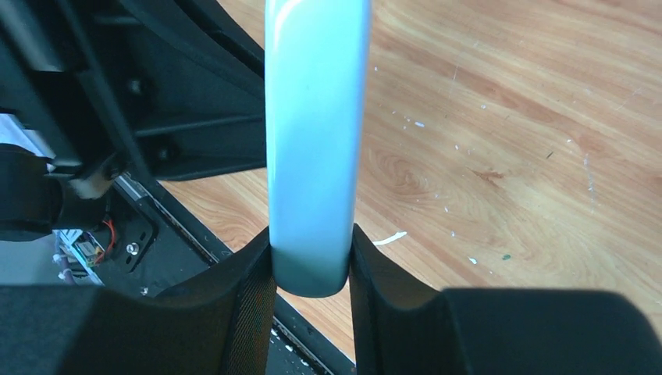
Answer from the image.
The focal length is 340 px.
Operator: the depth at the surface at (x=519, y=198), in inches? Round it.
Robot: 11
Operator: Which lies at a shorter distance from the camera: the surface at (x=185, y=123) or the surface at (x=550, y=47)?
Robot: surface at (x=185, y=123)
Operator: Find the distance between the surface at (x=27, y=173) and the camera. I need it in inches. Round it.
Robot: 13
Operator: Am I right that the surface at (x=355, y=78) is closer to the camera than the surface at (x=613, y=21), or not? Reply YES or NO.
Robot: YES
